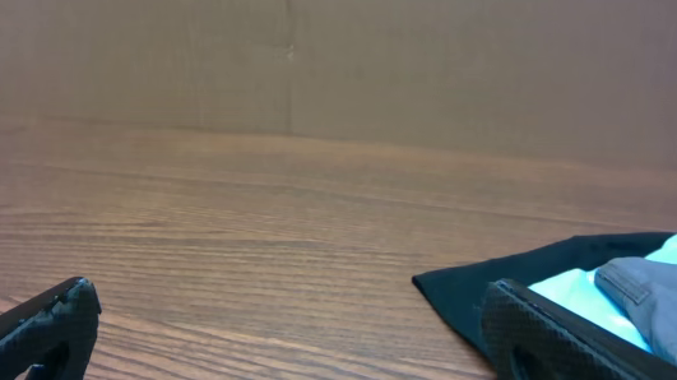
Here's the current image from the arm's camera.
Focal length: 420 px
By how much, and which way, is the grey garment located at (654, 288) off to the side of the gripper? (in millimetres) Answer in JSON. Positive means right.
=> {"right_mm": 266}
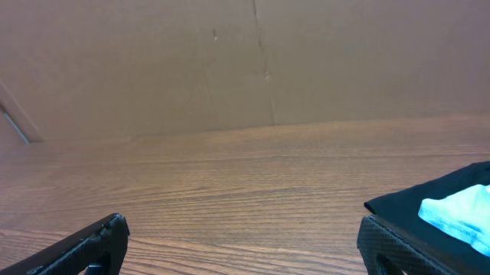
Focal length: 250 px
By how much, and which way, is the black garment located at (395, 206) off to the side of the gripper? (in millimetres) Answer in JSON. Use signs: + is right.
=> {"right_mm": 199}
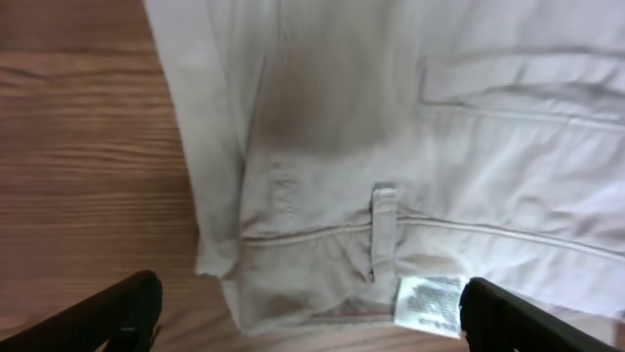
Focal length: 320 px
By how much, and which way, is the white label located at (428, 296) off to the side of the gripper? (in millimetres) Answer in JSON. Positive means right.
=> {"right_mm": 62}
